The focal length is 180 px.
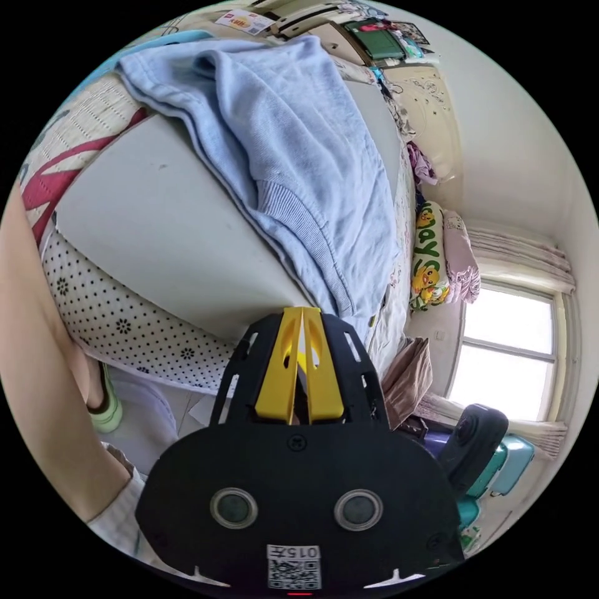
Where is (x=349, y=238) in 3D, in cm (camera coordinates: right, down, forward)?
(6.4, -8.9, 22.0)

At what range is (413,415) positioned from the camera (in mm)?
1044

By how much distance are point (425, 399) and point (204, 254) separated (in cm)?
166.1

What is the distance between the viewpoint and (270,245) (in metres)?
0.15

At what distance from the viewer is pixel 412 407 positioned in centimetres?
68.5

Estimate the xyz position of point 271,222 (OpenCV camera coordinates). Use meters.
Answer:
(-0.025, -0.069, 0.136)

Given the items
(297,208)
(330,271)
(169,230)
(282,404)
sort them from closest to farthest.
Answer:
(282,404) < (169,230) < (297,208) < (330,271)

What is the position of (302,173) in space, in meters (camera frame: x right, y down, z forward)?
(0.001, -0.114, 0.128)

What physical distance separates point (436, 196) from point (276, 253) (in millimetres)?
2463

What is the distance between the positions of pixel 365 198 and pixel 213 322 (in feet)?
0.90

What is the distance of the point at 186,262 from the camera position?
0.326ft

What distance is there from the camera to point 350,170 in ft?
0.55

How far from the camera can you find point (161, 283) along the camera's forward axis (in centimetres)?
8.9

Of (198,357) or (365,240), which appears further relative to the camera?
(365,240)

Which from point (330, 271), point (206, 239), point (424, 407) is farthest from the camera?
point (424, 407)

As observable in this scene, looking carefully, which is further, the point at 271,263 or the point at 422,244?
the point at 422,244

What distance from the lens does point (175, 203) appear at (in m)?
0.08

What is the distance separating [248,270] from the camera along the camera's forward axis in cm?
13.9

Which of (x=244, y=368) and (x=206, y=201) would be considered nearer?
(x=244, y=368)

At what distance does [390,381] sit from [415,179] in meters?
1.90

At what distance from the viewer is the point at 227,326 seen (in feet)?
0.44

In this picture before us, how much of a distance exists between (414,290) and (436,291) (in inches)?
7.43

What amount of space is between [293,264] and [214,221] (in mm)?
85
